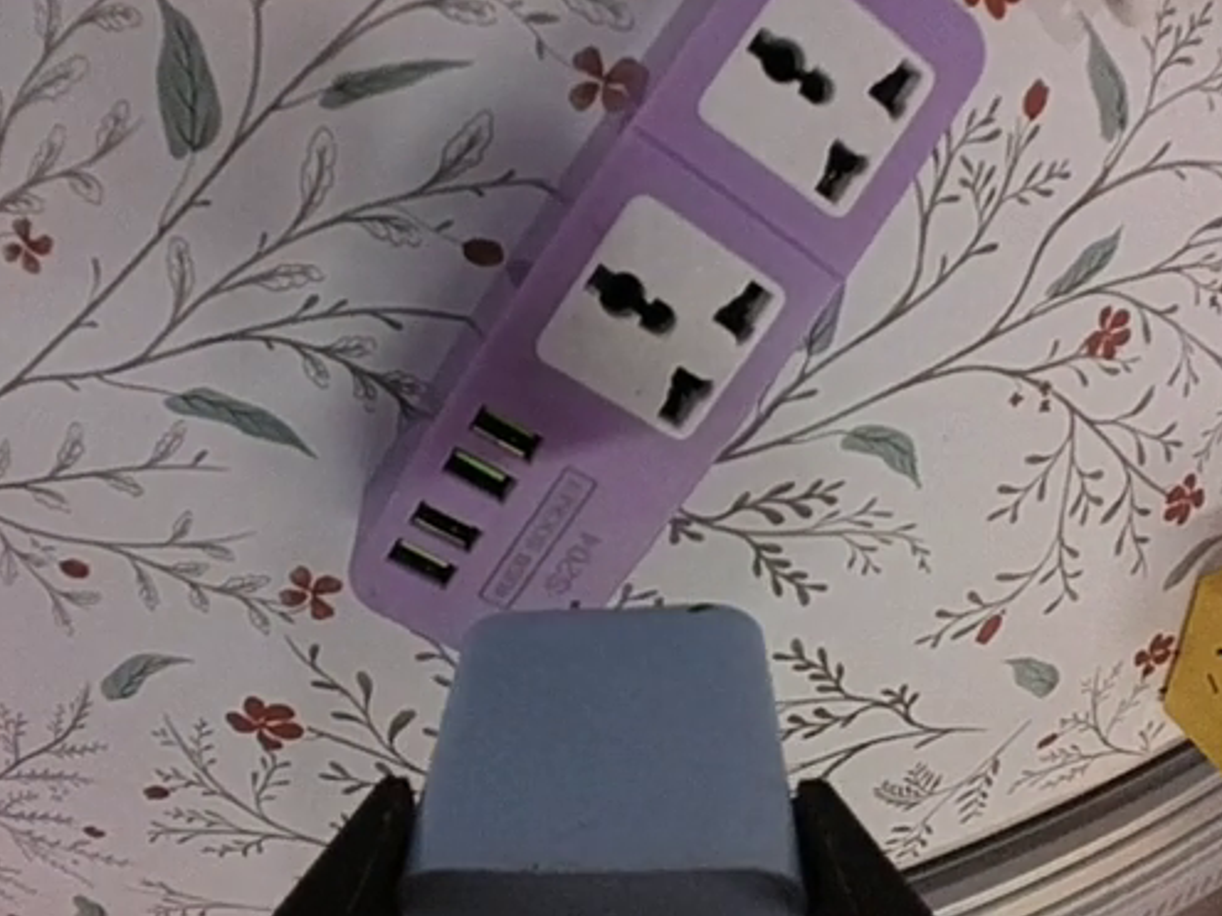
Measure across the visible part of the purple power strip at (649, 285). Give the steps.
True span ~ 4.8 cm
Edge pixels: (557, 222), (776, 373)
Span in the image = sqrt((776 - 557)**2 + (373 - 222)**2) = 266 px
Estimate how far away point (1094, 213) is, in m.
0.184
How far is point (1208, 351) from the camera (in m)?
0.204
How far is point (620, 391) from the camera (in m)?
0.150
